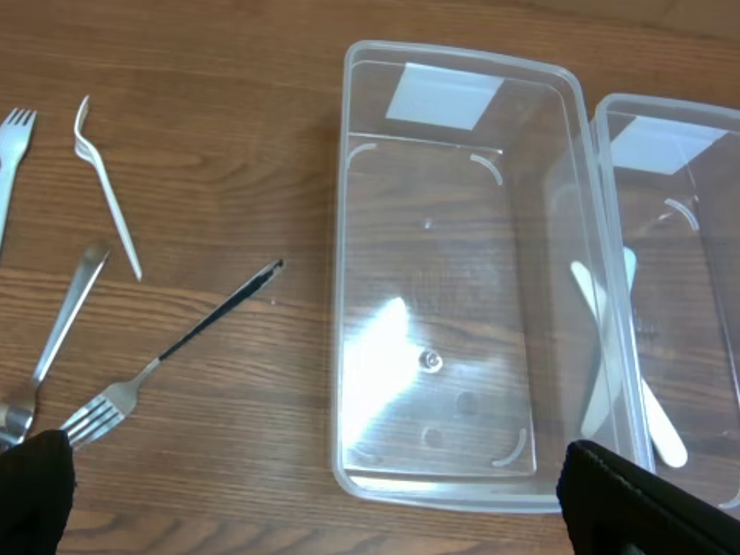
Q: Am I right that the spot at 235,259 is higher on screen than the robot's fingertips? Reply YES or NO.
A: YES
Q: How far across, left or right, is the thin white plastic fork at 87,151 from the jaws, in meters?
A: 0.194 left
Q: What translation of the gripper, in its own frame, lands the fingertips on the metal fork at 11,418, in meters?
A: 0.210 left / 0.162 down / 0.191 forward
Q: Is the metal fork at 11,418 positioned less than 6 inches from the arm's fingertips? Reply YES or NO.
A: NO
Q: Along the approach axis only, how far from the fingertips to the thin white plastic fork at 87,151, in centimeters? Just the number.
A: 34.8
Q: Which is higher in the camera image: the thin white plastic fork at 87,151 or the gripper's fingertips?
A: the thin white plastic fork at 87,151
